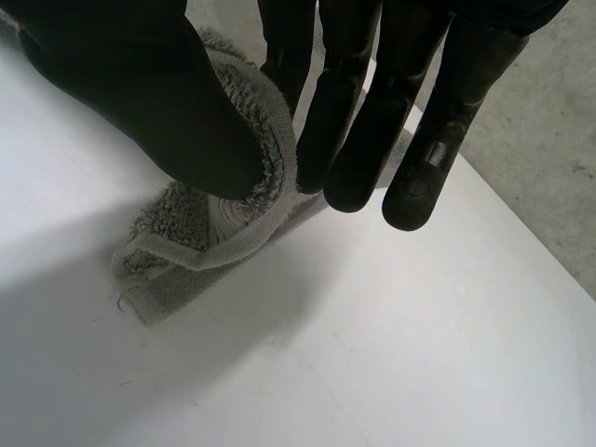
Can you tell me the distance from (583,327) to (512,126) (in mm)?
307

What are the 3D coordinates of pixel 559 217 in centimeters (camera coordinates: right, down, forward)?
(41.3, -0.5, 56.7)

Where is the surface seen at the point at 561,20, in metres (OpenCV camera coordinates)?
(0.365, -0.275, 0.498)

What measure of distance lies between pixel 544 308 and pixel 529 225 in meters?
0.167

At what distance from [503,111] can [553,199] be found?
0.158 m

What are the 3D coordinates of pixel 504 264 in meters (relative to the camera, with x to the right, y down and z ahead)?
(0.280, 0.059, 0.487)

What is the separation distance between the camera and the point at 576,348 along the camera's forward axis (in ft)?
1.522

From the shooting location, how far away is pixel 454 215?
19.24 inches

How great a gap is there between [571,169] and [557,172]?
0.018m

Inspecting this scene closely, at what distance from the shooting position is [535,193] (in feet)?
1.885

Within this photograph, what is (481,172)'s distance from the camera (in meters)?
0.608

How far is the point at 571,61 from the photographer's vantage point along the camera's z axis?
50.5cm

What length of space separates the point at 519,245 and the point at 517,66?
10.45 inches

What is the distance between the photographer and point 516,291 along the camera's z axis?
1.527 ft

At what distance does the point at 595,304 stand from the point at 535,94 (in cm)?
33.9

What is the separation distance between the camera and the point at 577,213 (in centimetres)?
55.3

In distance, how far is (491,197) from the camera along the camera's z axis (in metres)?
0.571

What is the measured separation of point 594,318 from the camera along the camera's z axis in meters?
0.540
